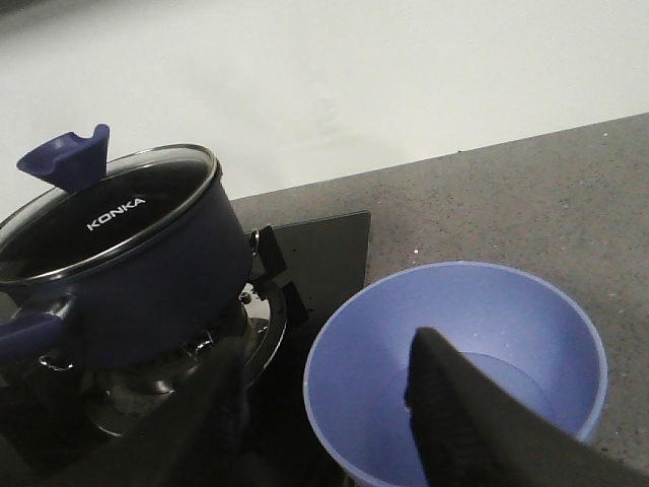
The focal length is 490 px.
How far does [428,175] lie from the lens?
56.8 centimetres

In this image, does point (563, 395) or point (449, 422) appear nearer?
point (449, 422)

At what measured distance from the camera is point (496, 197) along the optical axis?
19.50 inches

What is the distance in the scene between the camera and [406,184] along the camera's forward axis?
568mm

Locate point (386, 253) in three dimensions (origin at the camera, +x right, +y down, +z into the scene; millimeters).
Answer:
(56, 19, 471)

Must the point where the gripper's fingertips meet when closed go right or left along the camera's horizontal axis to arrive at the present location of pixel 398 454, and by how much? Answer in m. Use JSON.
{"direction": "right", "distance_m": 0.039}

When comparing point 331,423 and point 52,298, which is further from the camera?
point 52,298

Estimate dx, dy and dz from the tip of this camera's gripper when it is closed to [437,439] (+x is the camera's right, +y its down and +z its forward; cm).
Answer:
(2.0, 0.7, -2.3)

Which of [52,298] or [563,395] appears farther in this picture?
[52,298]

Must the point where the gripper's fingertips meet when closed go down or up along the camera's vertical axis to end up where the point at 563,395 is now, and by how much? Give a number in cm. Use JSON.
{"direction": "down", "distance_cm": 5.4}

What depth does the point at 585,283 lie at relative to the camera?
368 millimetres

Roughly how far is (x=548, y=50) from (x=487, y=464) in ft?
1.861

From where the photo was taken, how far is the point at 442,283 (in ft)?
1.049

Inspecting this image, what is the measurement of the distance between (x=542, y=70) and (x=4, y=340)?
1.808ft

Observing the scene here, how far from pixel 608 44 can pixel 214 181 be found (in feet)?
1.495

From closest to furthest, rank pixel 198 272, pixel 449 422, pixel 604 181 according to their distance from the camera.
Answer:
pixel 449 422, pixel 198 272, pixel 604 181

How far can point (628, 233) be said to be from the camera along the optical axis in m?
0.400

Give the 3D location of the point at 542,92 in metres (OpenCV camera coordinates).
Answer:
(0.241, -0.158, 0.566)

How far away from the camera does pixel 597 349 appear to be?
0.232 meters

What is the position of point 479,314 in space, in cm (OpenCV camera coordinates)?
(9.6, 5.1, 31.6)

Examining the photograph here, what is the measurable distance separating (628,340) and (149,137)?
0.537 meters

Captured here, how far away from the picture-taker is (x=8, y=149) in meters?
0.627

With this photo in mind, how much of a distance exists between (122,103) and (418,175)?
0.358 metres

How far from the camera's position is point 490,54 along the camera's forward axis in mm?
545

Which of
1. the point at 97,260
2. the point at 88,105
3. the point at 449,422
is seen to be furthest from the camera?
the point at 88,105

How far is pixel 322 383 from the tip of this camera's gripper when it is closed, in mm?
173

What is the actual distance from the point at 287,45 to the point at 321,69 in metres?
0.045
